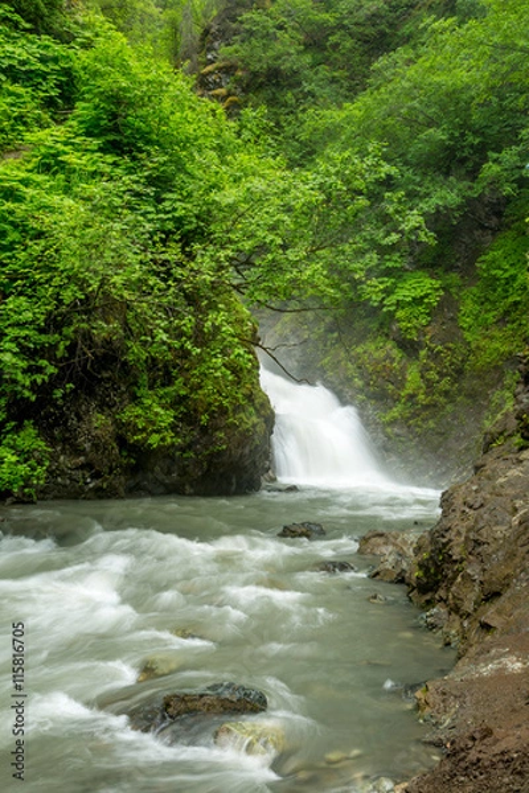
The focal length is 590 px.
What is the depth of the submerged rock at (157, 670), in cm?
417.2
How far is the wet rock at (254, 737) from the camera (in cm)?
325.4
